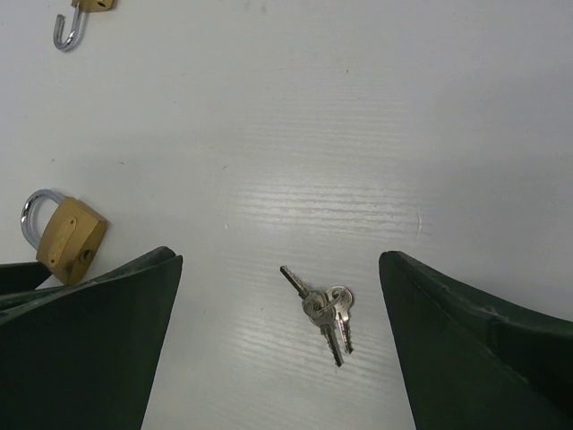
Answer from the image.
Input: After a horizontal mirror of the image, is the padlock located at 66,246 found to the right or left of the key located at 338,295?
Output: right
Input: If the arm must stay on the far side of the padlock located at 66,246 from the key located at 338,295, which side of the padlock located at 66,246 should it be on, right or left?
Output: left
